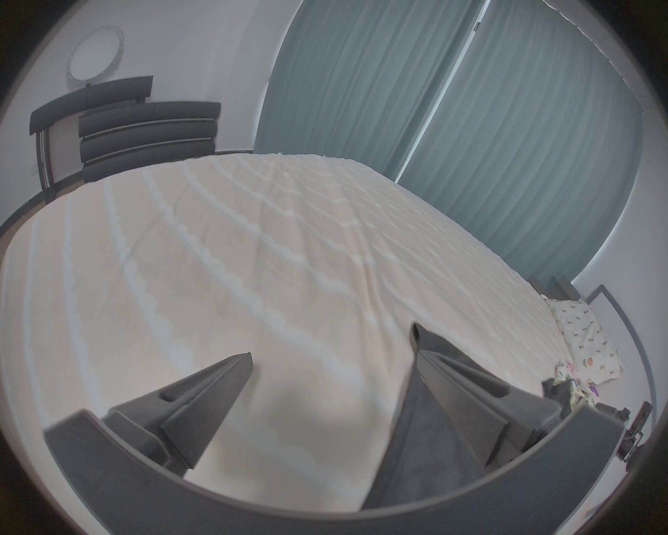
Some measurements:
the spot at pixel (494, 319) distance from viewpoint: 11.9 in.
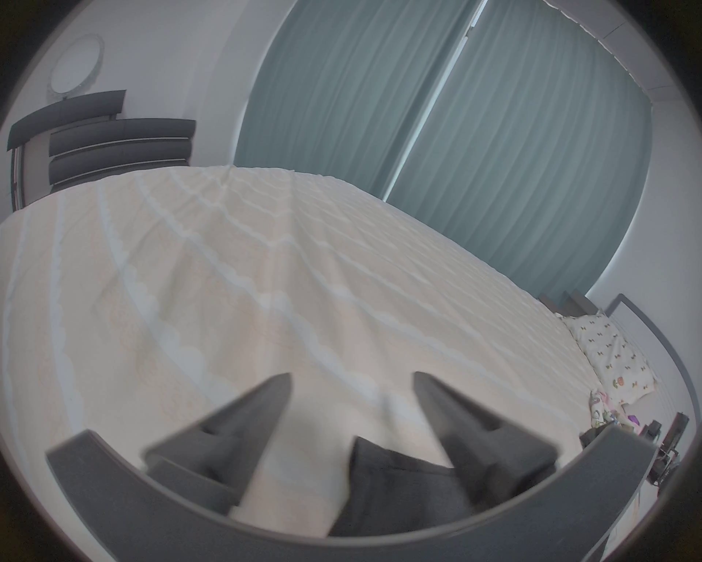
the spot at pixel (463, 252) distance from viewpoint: 30.1 in.
